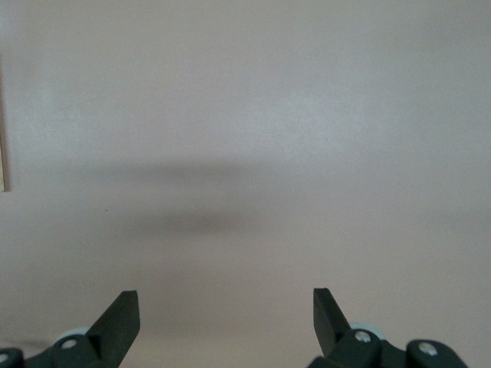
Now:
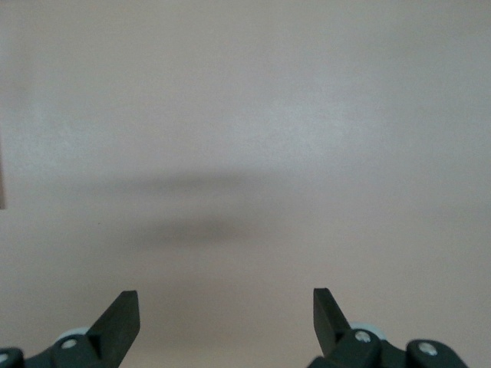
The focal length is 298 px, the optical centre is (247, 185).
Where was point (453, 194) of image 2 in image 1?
[471, 196]
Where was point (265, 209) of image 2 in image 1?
[278, 203]
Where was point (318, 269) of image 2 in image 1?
[329, 266]
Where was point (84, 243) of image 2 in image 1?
[90, 230]
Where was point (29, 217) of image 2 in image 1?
[34, 200]
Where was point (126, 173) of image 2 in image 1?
[136, 160]
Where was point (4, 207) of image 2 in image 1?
[9, 189]
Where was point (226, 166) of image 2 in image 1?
[240, 157]
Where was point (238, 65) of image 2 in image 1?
[257, 52]
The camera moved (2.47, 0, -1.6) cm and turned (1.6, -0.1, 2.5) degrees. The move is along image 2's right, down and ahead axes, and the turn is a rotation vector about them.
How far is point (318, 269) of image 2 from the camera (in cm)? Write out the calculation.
In image 1: (329, 266)
Lens distortion: small
With the camera's turn undone = (329, 266) rotated by (-1.6, 0.1, -2.5) degrees = (334, 271)
Parallax in x = 334 − 318 = 16 px
Pixels from centre = 334 − 247 = 87 px
Depth = (focal length × move right − pixels from centre × move ahead) / parallax = (298 × 2.47 − 87 × (-1.6)) / 16 = (736.06 − (-139.2)) / 16 = 875.26 / 16 = 54.7 cm
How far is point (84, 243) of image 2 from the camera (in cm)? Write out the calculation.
In image 1: (90, 230)
Lens distortion: small
With the camera's turn undone = (90, 230) rotated by (-1.6, 0.1, -2.5) degrees = (92, 245)
Parallax in x = 92 − 84 = 8 px, too small to triangulate
Depth ≈ 55.9 cm
